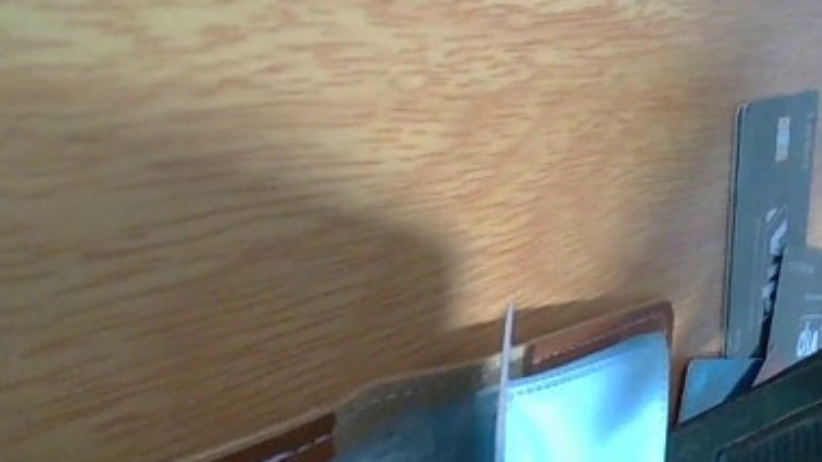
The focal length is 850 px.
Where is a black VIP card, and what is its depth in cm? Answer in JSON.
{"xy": [773, 155], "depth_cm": 21.2}
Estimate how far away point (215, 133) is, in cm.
8.6
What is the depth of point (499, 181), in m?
0.126
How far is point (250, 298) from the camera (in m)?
0.094
